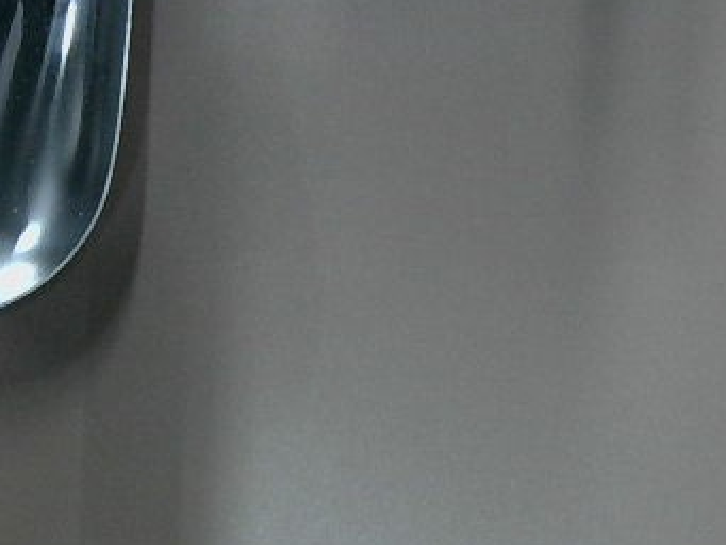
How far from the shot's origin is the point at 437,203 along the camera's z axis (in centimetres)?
25.6

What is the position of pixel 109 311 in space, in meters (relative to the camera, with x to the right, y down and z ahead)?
(-0.066, 0.010, 0.257)

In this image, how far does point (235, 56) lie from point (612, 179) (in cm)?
10.3

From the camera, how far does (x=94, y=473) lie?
257 mm

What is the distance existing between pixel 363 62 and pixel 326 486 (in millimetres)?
111

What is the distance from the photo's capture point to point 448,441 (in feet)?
0.847

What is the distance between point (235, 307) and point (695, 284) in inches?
4.72

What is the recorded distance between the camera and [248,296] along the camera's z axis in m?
0.256

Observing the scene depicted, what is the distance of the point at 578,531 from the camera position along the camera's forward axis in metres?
0.260

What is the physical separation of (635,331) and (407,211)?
6.7 cm

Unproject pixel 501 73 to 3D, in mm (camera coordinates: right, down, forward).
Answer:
(36, -52, 255)

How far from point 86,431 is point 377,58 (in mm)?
123

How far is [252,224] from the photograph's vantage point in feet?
0.839

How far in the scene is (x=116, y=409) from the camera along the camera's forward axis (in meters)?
0.257

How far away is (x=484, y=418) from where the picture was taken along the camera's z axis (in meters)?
0.258

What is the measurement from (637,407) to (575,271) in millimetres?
39

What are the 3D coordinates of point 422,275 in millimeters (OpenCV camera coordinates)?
(15, 1, 257)

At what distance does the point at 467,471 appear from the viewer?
0.848 feet
